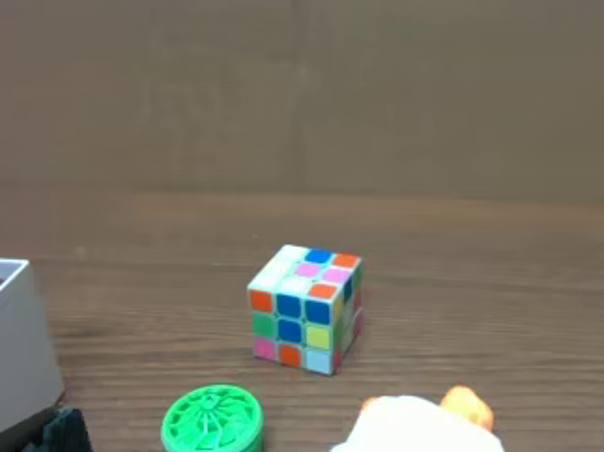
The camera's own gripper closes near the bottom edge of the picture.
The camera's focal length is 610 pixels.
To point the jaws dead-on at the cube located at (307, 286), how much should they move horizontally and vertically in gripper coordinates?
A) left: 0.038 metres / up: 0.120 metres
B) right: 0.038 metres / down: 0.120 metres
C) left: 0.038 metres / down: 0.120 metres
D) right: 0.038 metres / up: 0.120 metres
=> C)
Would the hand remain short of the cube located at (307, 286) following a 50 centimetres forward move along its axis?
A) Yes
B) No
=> B)
